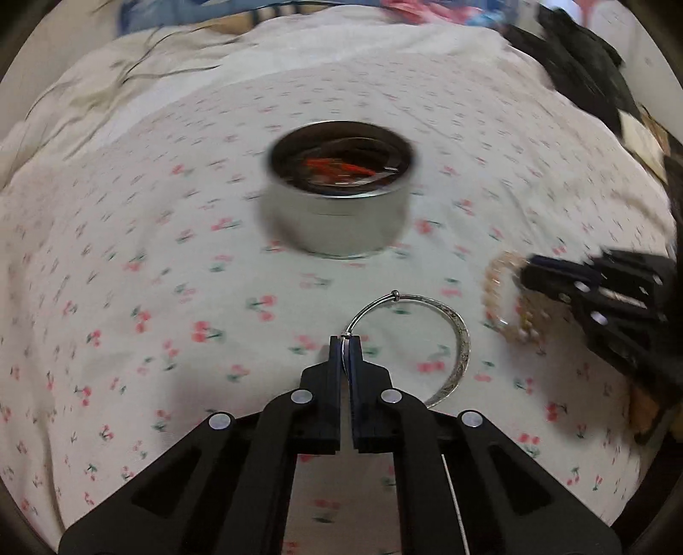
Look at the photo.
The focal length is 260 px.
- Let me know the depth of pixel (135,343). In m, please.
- 0.131 metres
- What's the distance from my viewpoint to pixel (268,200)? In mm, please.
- 186 millimetres
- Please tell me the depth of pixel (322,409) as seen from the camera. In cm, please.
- 7.5 centimetres
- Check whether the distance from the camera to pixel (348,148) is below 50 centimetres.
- Yes
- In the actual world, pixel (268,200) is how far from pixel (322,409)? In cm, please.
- 15.7 centimetres
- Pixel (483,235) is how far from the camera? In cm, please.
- 16.9 centimetres
